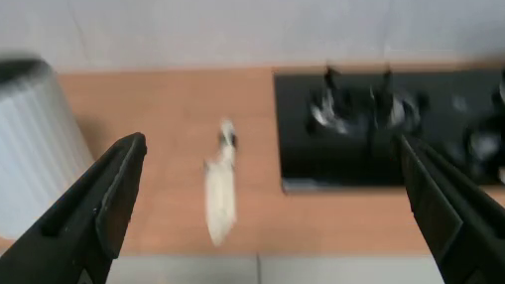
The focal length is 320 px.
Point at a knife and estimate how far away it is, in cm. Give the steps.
Pixel: (218, 194)
Endpoints: (204, 182), (234, 182)
Size in the image = 234 - 204 = 30 px
Physical size ≈ 4.6 cm
Depth = focal length × physical size / size in the image = 320 × 4.6 / 30 = 49.1 cm
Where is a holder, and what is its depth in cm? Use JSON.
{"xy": [4, 139], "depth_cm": 34.6}
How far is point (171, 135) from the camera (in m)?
0.612
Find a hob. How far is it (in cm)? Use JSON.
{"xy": [376, 130], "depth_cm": 59.9}
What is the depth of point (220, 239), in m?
0.418
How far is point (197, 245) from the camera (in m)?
0.416
